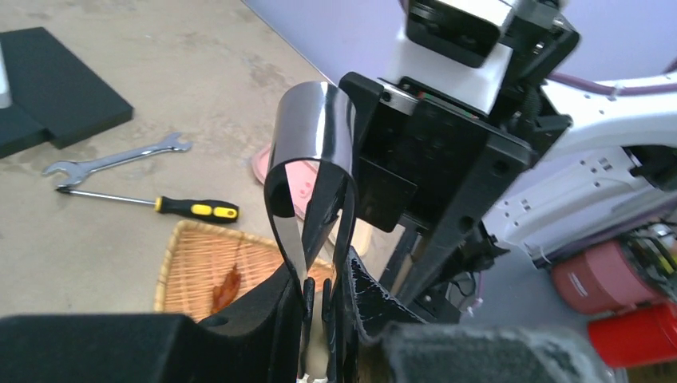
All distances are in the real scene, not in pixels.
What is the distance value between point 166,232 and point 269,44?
1.644 ft

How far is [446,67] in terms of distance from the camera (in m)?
0.161

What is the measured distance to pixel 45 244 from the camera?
1.140 ft

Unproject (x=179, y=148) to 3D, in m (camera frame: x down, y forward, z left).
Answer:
(-0.066, 0.485, 0.234)

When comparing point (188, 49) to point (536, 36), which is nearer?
point (536, 36)

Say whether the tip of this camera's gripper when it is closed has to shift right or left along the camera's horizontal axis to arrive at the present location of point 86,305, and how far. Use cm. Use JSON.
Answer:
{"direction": "left", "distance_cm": 24.9}

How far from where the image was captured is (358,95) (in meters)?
0.163

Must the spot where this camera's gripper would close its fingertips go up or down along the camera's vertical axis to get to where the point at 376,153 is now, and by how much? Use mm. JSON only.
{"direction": "up", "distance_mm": 46}

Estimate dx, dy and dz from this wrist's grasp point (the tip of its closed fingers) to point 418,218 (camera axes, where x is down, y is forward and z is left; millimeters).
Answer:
(-11, 46, -50)

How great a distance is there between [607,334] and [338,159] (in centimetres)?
94.7

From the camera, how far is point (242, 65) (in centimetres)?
66.0

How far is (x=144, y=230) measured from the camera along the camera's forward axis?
15.98 inches

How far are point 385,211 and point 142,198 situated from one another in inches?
13.87

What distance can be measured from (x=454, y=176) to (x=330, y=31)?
0.728 m

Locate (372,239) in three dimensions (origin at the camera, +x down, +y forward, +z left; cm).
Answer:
(7.8, 59.5, -4.9)

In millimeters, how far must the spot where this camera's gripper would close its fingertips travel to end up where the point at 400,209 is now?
67

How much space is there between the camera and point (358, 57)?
798 millimetres

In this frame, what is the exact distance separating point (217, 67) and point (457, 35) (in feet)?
1.897

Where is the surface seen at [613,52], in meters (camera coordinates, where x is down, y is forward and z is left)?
(-0.247, 0.589, -0.468)

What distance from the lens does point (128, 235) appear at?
0.393 m

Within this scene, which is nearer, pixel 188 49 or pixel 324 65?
pixel 188 49

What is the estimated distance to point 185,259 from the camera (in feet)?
1.277

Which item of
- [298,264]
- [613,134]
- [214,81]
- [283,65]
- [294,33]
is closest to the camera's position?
[298,264]

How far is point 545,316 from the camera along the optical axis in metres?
0.739

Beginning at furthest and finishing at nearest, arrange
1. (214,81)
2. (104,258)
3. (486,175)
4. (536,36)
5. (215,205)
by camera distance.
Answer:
(214,81), (215,205), (104,258), (486,175), (536,36)

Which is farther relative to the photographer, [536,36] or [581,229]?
[581,229]
